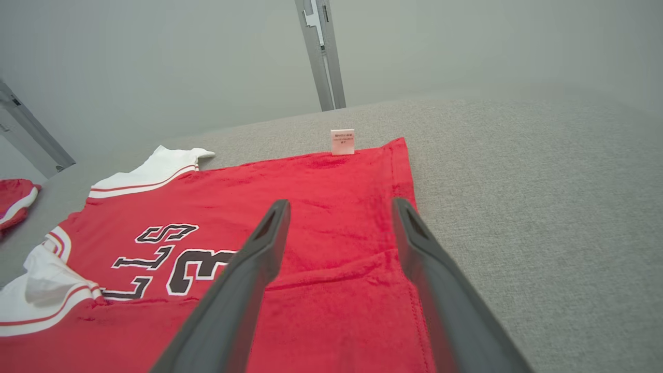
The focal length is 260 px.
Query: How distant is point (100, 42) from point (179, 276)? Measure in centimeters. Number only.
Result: 82.3
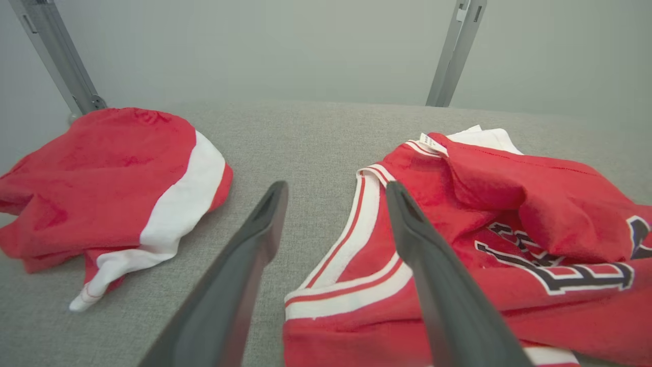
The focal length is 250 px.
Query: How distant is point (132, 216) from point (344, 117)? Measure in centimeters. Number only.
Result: 28.1
